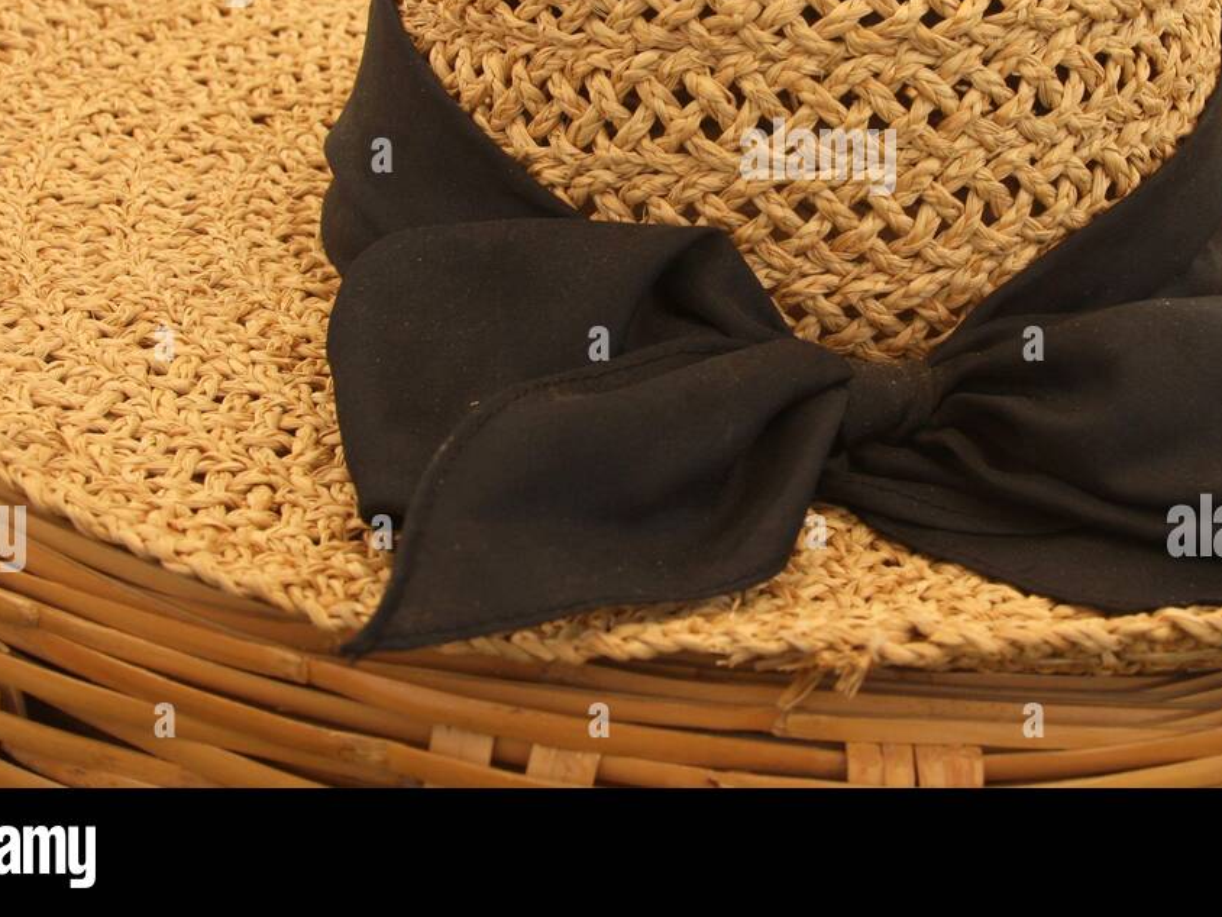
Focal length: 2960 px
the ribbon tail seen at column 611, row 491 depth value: 565 millimetres.
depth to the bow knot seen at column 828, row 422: 585 millimetres.
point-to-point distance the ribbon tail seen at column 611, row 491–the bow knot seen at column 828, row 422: 48 millimetres.
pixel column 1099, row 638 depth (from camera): 561 millimetres.
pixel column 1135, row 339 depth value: 596 millimetres.
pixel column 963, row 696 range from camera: 564 millimetres.
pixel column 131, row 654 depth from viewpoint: 565 millimetres.
